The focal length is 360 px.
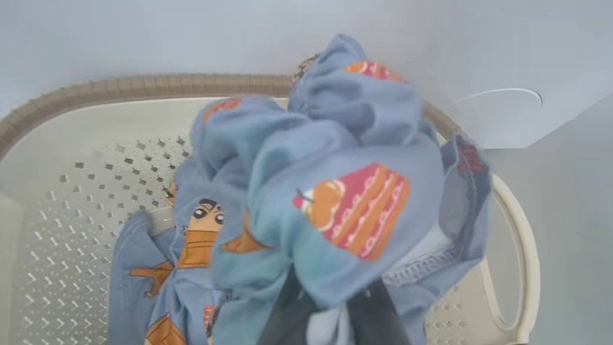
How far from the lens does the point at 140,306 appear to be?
0.259 m

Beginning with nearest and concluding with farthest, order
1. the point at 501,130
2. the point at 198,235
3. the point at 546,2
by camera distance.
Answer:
the point at 546,2, the point at 198,235, the point at 501,130

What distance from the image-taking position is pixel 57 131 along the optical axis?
0.676 feet

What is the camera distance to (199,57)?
201mm

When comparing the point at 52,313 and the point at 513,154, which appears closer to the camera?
the point at 52,313

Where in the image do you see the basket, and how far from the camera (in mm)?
(120, 88), 210 mm

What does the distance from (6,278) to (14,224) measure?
0.091 ft

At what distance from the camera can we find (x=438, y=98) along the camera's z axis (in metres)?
0.267

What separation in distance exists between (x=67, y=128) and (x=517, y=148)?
409 millimetres

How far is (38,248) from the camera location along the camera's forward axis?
8.40 inches

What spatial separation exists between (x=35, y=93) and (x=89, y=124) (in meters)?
0.033

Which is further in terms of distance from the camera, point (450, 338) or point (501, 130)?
point (501, 130)

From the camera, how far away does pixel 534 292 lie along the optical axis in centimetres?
18.1

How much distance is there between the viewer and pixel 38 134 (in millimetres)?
198

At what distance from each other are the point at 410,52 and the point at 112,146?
0.192m

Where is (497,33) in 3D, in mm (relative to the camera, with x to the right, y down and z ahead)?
(111, -81, 202)

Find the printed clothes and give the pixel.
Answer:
(344, 196)

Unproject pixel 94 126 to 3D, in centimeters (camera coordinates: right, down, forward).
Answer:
(-12.1, -2.6, 21.8)

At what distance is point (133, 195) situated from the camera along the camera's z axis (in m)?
0.275
